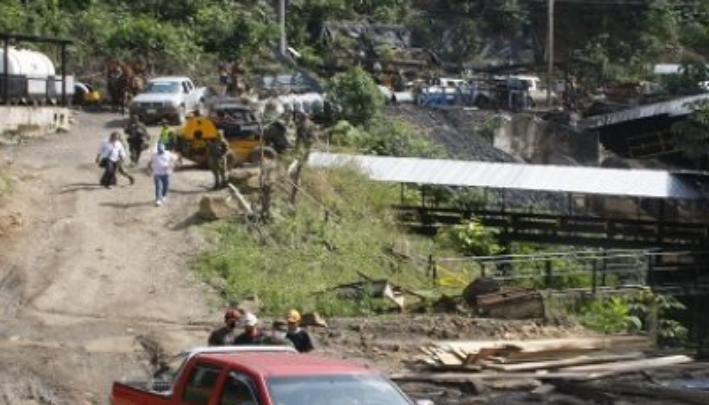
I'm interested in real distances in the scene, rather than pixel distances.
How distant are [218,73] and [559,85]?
21.0 metres

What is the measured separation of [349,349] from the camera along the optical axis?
2285 centimetres

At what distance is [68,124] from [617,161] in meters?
21.2

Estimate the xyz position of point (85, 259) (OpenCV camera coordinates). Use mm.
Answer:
(-5242, 1105, 26954)

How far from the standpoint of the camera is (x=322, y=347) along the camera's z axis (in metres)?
23.0

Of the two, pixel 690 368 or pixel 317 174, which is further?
pixel 317 174

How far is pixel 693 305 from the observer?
3394 cm

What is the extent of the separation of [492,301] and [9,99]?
65.6 ft

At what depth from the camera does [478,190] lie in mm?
39727

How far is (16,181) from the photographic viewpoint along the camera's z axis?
103ft

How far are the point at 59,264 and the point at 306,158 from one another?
29.0ft

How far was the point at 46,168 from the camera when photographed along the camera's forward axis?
112ft

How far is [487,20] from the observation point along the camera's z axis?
76.3m

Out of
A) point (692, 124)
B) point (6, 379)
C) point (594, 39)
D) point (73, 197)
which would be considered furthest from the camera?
point (594, 39)

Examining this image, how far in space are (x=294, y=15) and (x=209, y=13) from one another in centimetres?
741

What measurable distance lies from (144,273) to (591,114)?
37074 millimetres

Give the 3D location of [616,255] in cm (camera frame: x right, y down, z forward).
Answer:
(606, 123, 3175)

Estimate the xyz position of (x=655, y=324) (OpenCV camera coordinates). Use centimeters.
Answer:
(592, 240, 2696)

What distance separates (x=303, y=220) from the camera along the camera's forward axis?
99.1 feet

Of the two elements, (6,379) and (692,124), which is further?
(692,124)

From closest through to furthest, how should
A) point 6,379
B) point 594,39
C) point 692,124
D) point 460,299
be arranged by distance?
point 6,379 < point 460,299 < point 692,124 < point 594,39

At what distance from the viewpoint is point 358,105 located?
44519mm

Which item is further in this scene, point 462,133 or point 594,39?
point 594,39
